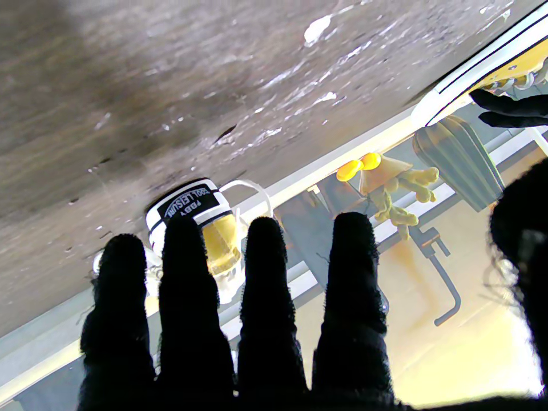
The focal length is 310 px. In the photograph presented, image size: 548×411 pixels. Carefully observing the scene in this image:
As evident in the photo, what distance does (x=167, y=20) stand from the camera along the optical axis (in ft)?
0.235

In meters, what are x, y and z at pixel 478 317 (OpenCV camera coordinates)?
(0.329, 0.182, 0.545)

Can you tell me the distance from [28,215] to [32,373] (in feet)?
1.465

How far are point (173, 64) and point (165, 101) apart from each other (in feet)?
0.061

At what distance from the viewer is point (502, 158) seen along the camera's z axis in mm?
600

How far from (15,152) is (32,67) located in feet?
0.108

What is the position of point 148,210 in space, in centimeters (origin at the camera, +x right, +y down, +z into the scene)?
(-9.8, 0.4, 23.2)

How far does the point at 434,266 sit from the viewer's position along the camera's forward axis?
1.817ft

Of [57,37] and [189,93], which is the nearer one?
[57,37]

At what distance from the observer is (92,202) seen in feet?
0.488

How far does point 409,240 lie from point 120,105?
21.71 inches

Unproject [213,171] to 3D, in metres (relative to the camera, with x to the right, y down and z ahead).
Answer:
(-0.047, -0.026, 0.237)

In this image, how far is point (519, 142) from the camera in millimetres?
607

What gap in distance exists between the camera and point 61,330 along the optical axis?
16.49 inches

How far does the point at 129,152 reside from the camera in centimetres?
12.3

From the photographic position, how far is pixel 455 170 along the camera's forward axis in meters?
0.589

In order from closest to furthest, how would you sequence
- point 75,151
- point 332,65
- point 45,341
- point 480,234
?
point 75,151, point 332,65, point 45,341, point 480,234

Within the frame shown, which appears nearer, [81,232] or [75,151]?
[75,151]

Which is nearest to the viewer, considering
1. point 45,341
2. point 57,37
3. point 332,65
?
point 57,37

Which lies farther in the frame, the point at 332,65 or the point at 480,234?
the point at 480,234

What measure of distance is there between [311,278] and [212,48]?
479mm

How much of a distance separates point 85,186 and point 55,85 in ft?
0.239

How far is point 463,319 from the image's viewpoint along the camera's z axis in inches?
21.31
